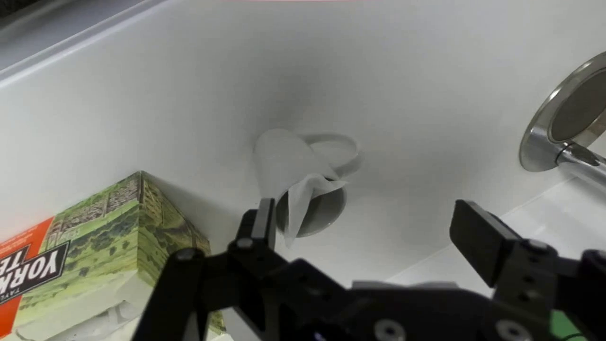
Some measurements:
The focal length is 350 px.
> Does the point at x=16, y=60 fall at a range of less than 10 cm from the camera?
No.
> Does the point at x=377, y=300 fall at a range of less than 5 cm from the camera?
No.
> Does the point at x=200, y=92 fall at a range of less than 13 cm from the camera?
No.
> Does the point at x=161, y=208 fall at a range of less than 70 cm from the camera?
Yes.
